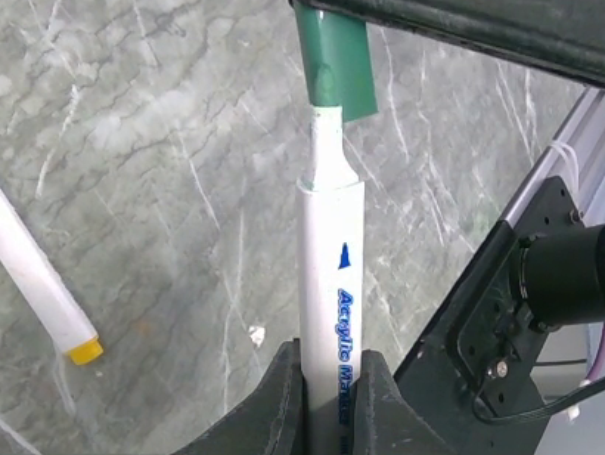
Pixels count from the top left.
Check the length of the dark green cap. Approx. 0.017m.
Estimate depth: the white pen. Approx. 0.109m.
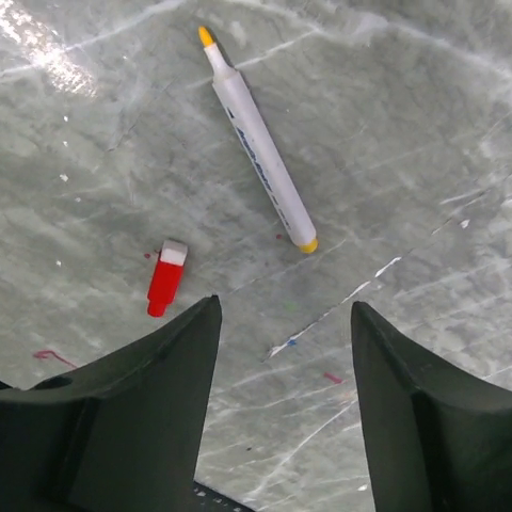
Check the length of the white pen. Approx. 0.114m.
Estimate depth: the red pen cap. Approx. 0.206m.
